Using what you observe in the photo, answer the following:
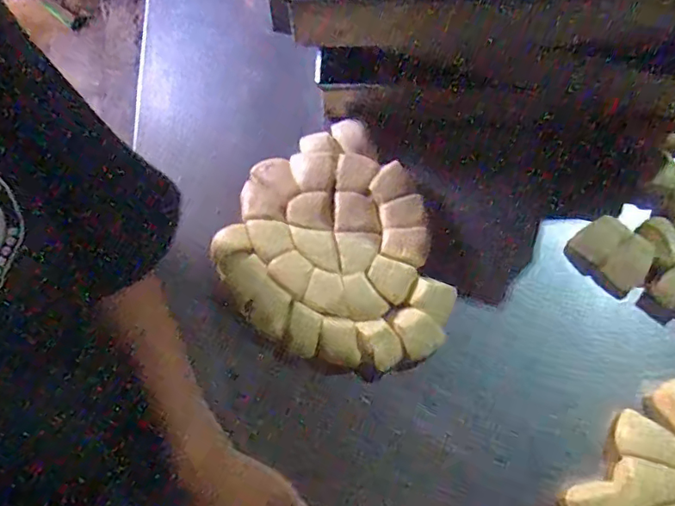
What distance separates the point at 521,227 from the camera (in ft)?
1.795

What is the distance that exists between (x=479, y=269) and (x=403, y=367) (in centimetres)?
12.4

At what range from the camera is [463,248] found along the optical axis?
527 millimetres

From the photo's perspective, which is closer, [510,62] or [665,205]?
[510,62]

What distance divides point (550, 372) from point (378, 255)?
0.199m

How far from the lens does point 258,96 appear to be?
1.943ft

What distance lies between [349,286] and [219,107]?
277 millimetres

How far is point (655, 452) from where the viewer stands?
0.462 metres

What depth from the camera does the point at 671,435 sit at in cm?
46.2

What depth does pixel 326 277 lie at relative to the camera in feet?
1.675

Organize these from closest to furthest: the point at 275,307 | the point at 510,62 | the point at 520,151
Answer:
the point at 510,62 → the point at 275,307 → the point at 520,151

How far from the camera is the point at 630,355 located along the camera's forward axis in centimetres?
51.0

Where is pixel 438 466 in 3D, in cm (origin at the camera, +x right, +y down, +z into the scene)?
(9.3, 19.6, 48.4)

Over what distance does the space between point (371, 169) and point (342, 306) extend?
0.476 feet

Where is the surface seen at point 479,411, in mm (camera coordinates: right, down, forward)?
(132, 148, 491)

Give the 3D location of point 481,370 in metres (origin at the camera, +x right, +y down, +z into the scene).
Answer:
(0.138, 0.112, 0.503)

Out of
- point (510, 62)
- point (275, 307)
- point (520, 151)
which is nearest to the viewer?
point (510, 62)

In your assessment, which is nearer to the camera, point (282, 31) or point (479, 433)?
point (479, 433)

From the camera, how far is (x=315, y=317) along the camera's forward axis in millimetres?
506

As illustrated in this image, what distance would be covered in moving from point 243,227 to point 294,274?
7.3 cm

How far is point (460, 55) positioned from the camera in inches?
17.65

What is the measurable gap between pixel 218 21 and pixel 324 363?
15.54 inches

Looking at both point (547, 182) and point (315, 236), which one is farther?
point (547, 182)
